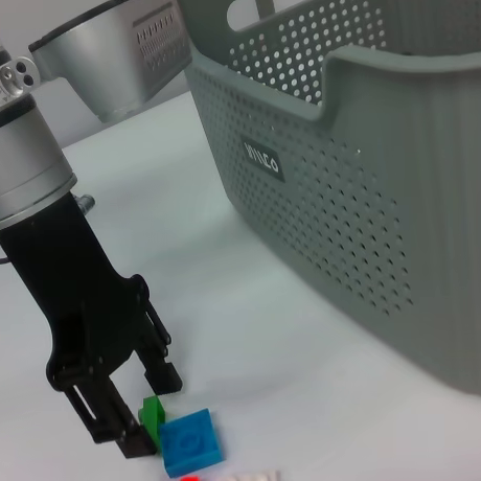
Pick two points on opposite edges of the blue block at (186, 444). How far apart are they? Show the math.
Actual size ≈ 3.1 cm
Opposite edges: (162, 452), (215, 436)
Size in the image = √((215 − 162)² + (452 − 436)²) = 55 px
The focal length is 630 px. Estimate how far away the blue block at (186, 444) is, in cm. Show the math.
Depth = focal length × actual size ÷ size in the image = 630 × 3.1 ÷ 55 = 35.5 cm
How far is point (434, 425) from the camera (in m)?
0.332
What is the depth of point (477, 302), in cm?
28.8
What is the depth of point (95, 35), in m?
0.282
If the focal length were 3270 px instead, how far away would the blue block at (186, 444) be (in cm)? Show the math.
Depth = focal length × actual size ÷ size in the image = 3270 × 3.1 ÷ 55 = 184.3 cm
